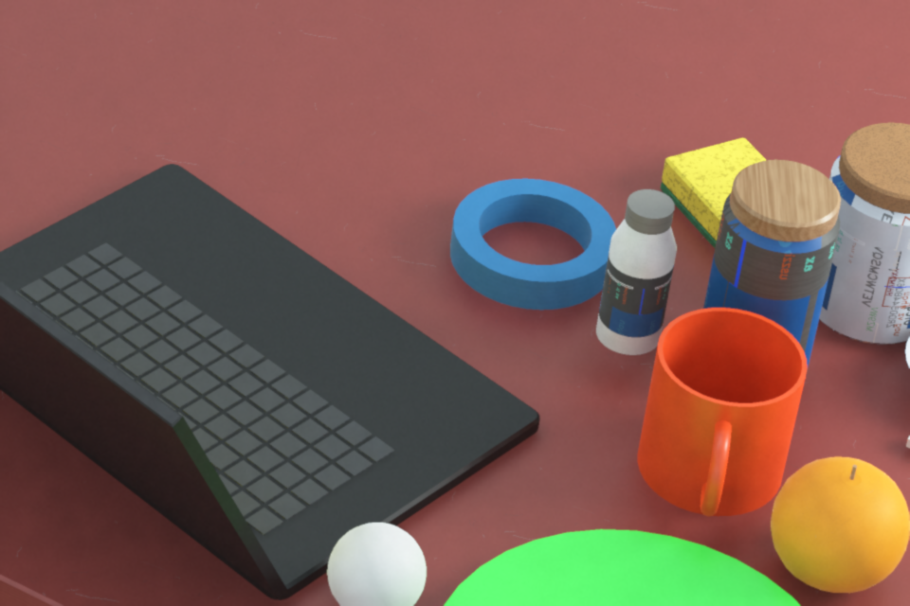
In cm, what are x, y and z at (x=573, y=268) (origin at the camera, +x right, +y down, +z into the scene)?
(7.8, -2.3, 193.1)

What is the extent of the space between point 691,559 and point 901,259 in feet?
0.887

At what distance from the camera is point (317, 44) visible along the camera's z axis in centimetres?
214.1

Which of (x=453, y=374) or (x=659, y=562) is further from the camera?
(x=453, y=374)

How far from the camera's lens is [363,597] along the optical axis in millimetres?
1667

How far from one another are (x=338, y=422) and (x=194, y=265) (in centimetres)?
17.4

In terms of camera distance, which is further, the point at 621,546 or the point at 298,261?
the point at 298,261

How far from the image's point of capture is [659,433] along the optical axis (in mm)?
1784

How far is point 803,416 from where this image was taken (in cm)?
187.6

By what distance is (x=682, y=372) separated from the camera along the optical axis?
183.1 centimetres

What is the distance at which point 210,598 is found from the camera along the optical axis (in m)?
1.703

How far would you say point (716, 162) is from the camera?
6.660 ft

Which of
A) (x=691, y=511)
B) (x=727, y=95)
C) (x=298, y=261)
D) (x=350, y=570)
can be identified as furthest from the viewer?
(x=727, y=95)

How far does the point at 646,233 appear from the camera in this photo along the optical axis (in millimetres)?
1850

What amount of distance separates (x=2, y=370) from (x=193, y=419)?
0.121 metres

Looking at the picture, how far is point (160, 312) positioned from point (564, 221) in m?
0.294

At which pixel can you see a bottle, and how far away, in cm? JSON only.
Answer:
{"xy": [638, 275], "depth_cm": 186.4}

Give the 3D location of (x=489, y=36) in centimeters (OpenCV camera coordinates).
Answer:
(2.6, -19.7, 216.9)
